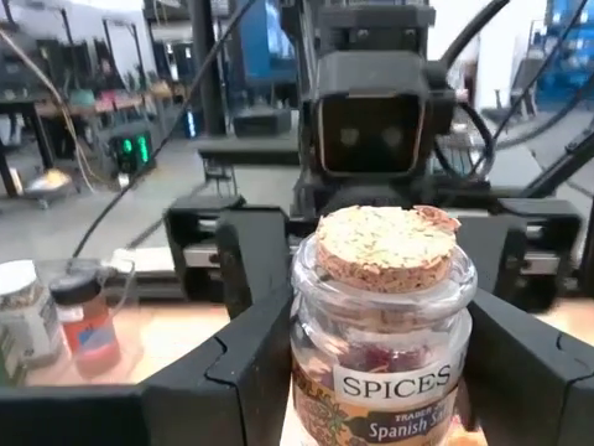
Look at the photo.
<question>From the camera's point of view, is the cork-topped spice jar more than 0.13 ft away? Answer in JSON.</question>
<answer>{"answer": true}</answer>
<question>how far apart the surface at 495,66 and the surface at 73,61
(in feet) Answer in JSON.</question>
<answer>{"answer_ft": 15.3}</answer>
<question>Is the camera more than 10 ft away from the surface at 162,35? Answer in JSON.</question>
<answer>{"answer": true}</answer>
